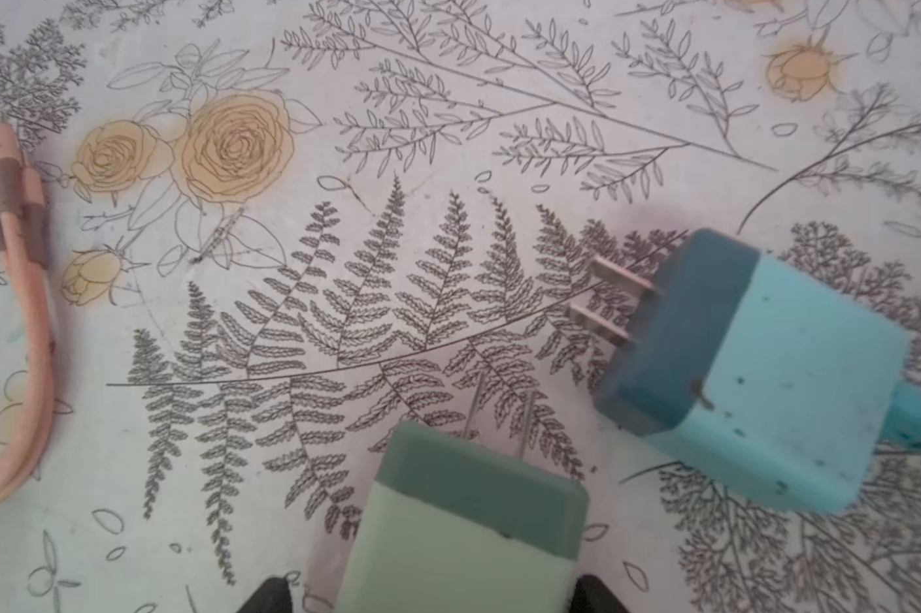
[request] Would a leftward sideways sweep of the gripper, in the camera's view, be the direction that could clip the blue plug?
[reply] No.
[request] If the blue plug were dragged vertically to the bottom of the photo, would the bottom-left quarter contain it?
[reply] No.
